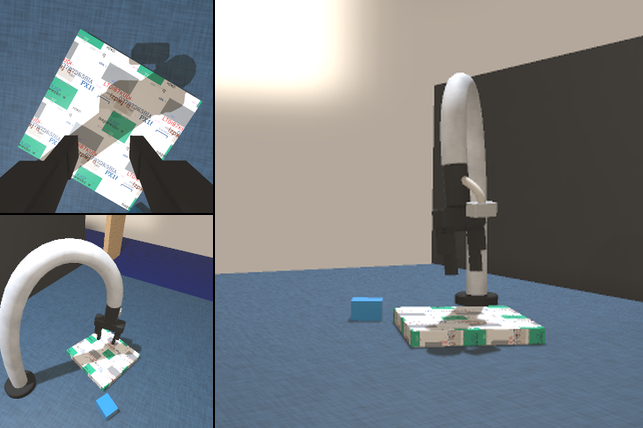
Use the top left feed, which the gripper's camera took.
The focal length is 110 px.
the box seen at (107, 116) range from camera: 0.167 m
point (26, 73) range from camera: 0.190 m
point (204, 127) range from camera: 0.188 m
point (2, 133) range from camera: 0.200 m
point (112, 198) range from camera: 0.177 m
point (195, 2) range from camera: 0.174 m
